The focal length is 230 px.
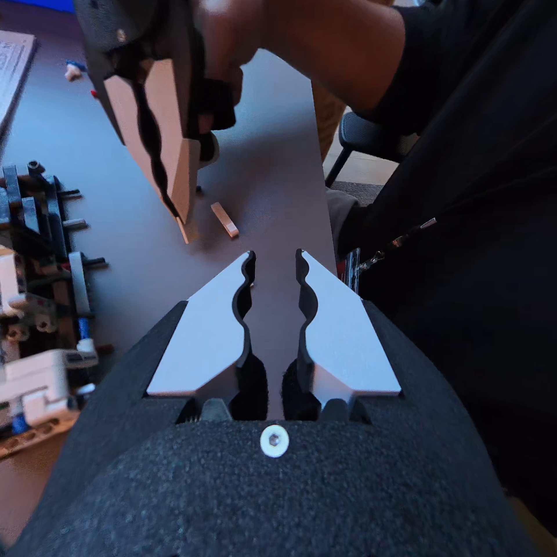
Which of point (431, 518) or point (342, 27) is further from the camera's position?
point (342, 27)

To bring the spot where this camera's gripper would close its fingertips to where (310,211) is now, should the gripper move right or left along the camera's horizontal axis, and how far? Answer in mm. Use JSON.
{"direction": "right", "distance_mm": 35}

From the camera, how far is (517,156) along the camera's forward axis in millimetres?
157

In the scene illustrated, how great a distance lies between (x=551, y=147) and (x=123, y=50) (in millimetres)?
274

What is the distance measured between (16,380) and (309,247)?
22.0 centimetres

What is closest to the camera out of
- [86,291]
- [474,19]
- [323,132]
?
[86,291]

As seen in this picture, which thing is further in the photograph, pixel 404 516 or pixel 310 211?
pixel 310 211

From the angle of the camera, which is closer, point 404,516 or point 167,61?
point 404,516

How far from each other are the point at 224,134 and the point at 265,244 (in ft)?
0.468

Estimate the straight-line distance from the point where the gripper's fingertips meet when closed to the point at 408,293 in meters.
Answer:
0.148

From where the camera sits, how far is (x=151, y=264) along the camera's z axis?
20.5cm

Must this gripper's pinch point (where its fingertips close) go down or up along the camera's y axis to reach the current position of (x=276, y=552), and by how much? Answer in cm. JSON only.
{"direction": "down", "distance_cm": 5.8}

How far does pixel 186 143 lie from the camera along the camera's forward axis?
0.158 meters

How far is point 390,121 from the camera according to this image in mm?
298

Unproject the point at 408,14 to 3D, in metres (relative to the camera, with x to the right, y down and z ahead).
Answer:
(0.130, -0.264, 0.234)

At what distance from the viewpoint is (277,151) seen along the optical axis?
27.3 centimetres

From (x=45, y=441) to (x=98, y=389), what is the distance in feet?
0.527

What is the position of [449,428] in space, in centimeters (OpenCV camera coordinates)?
(4.1, 3.6, 5.6)

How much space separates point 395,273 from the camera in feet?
0.794

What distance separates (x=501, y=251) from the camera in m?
0.164

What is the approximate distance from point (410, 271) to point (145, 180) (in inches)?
10.75

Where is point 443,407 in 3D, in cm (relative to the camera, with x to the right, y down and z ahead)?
(4.2, 3.3, 6.0)

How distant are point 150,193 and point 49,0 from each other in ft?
0.903

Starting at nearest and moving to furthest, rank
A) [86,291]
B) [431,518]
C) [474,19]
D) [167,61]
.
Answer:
[431,518] < [167,61] < [86,291] < [474,19]

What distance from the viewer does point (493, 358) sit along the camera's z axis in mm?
165

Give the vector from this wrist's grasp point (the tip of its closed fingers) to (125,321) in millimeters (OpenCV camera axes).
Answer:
(-122, 49, 35)

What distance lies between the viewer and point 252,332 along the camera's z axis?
0.204 m
